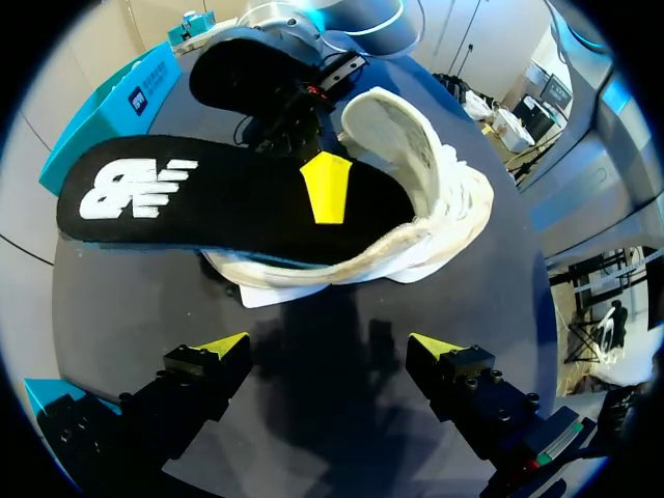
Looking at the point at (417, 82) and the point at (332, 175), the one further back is the point at (417, 82).
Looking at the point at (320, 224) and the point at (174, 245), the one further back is the point at (320, 224).
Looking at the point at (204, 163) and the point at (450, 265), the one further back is the point at (450, 265).
